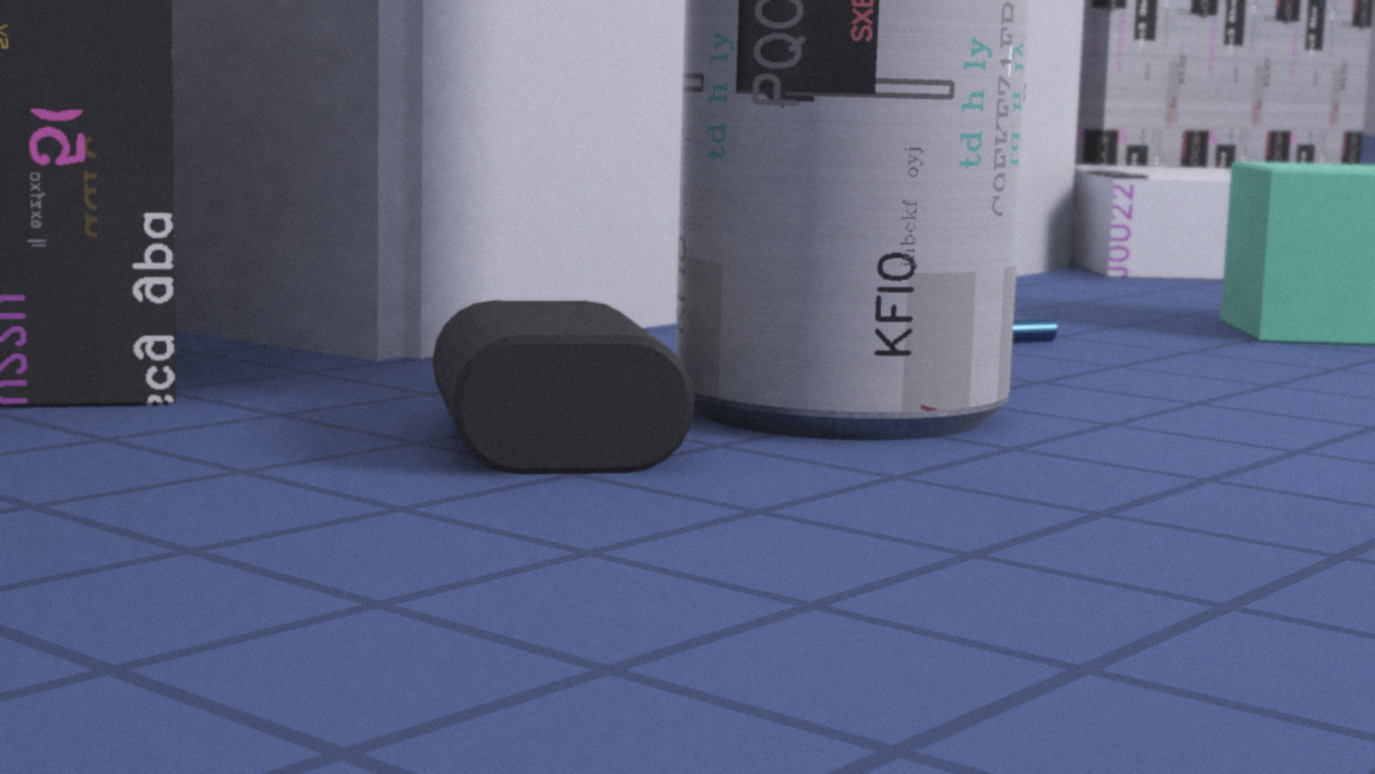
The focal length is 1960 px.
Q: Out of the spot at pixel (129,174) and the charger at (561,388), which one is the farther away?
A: the spot at pixel (129,174)
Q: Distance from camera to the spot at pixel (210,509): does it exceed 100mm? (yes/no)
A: yes
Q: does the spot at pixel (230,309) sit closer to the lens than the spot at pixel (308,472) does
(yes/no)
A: no
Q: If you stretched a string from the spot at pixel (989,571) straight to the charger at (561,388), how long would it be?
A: 68mm
